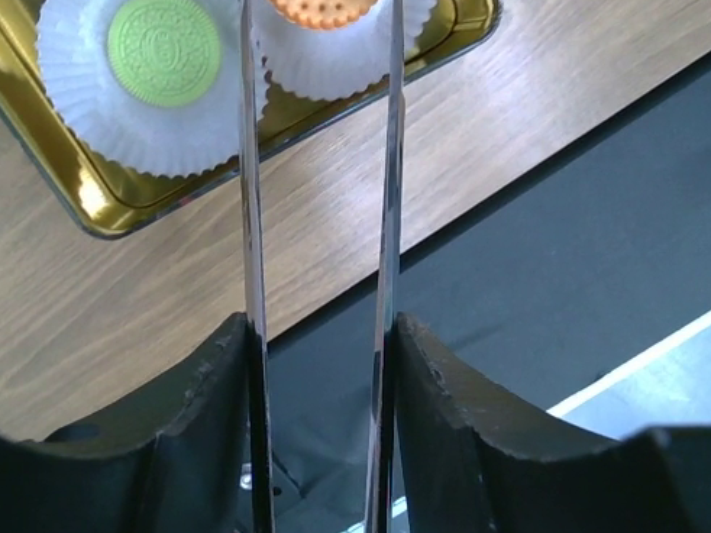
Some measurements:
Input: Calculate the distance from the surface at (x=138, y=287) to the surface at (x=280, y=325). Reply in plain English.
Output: Straight-line distance, the surface at (x=138, y=287) to the surface at (x=280, y=325): 0.071 meters.
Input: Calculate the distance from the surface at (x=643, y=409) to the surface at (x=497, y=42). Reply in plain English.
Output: Straight-line distance, the surface at (x=643, y=409) to the surface at (x=497, y=42): 0.225 meters.
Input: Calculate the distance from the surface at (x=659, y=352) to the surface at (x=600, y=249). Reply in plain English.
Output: Straight-line distance, the surface at (x=659, y=352) to the surface at (x=600, y=249): 0.077 meters.
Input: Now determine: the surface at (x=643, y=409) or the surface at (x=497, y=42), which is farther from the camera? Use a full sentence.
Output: Between the surface at (x=643, y=409) and the surface at (x=497, y=42), the one lying at greater depth is the surface at (x=643, y=409).
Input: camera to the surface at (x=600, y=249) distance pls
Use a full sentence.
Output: The camera sees the surface at (x=600, y=249) at a depth of 0.294 meters.
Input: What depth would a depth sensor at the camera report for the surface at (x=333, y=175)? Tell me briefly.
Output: The scene depth at the surface at (x=333, y=175) is 0.263 meters.
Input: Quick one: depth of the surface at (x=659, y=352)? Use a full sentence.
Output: Measured from the camera, the surface at (x=659, y=352) is 0.321 meters away.
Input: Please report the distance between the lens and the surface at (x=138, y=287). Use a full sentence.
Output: The surface at (x=138, y=287) appears at a camera distance of 0.267 meters.
